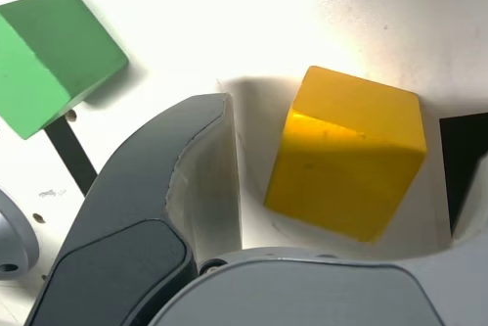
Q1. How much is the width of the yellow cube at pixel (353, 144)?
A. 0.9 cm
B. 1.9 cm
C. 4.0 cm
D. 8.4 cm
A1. C

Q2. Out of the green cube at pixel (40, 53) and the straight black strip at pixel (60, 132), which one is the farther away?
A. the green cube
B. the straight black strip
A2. B

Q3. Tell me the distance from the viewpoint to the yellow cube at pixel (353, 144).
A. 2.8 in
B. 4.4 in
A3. B

